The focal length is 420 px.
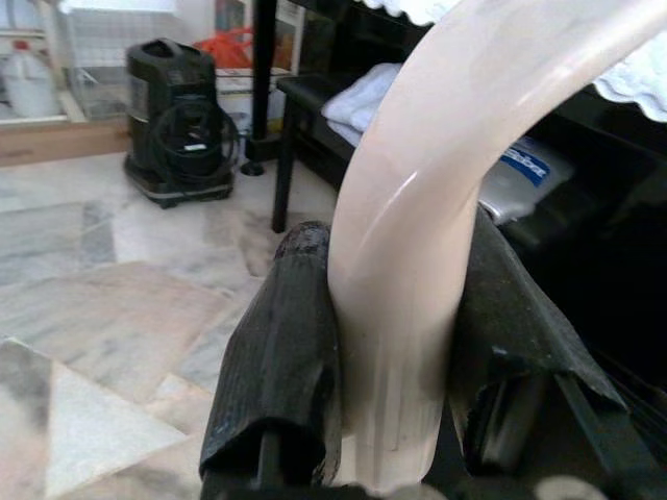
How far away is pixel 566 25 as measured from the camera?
0.207 feet

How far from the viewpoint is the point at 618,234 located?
81.9 centimetres

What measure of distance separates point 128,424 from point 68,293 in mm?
358

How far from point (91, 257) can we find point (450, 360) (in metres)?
1.14

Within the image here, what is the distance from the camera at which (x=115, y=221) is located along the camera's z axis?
1.14m

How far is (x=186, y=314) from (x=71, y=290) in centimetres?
26.4

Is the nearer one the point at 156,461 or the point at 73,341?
the point at 156,461

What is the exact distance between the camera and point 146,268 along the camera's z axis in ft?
3.37

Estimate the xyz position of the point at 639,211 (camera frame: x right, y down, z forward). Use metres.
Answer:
(0.572, -0.049, 0.789)

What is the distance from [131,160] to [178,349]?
64.4 cm

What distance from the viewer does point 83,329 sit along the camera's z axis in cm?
86.9

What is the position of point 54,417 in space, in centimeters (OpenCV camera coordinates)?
(-50.7, 32.2, 73.6)

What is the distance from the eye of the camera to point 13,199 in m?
1.13

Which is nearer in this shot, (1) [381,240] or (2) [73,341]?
(1) [381,240]

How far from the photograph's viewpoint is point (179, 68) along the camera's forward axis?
1065 millimetres

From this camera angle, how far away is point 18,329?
0.84m

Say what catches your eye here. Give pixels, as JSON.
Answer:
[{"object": "dustpan handle", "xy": [438, 207]}]

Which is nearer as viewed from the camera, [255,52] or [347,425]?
[347,425]
